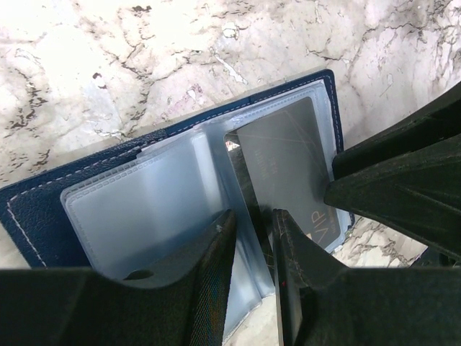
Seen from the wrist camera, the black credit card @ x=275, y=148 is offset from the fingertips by 0.011 m right.
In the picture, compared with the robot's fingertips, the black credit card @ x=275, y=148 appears higher.
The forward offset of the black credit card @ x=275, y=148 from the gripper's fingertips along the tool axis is 0.026 m.
